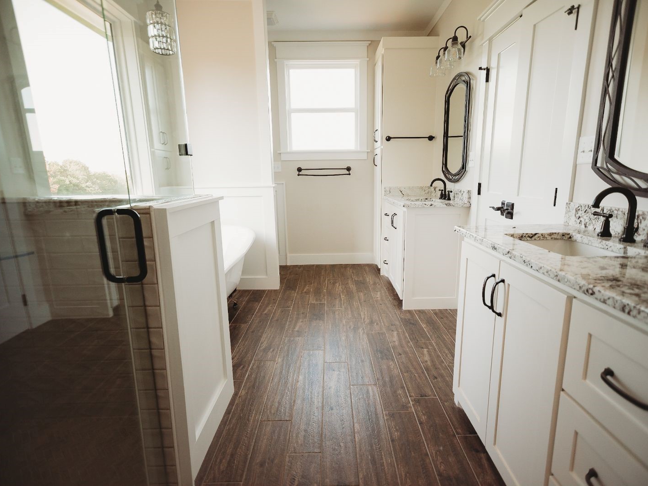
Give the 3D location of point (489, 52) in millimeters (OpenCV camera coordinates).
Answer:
(1128, -1291, 2141)

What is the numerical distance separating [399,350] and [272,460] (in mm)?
1043

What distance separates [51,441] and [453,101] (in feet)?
10.3

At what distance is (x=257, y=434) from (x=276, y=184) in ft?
9.68

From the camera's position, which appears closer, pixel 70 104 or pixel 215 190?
pixel 70 104

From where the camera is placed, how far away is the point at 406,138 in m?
3.17

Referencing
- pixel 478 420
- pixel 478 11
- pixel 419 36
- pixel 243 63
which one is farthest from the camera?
pixel 419 36

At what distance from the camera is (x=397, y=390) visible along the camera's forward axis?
1.66 metres

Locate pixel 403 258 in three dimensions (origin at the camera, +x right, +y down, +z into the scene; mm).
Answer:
(639, 122, 2537)

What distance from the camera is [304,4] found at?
2970 mm

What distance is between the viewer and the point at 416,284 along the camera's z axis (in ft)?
8.46

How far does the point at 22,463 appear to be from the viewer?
29.7 inches

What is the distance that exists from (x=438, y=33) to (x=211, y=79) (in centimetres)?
224

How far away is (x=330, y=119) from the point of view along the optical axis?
3.85 m

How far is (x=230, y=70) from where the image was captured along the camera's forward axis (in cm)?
293

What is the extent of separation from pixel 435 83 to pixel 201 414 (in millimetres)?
3273

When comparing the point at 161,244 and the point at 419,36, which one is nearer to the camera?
the point at 161,244

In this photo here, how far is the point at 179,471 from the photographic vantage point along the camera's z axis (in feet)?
3.61

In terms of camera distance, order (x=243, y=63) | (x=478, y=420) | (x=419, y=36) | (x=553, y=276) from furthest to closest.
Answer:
(x=419, y=36) → (x=243, y=63) → (x=478, y=420) → (x=553, y=276)

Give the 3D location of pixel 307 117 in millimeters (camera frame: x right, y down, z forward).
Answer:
(-192, -1499, 3847)

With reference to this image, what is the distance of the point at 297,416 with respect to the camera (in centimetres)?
150

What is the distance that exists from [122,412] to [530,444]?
3.88ft

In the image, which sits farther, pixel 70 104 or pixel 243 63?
pixel 243 63
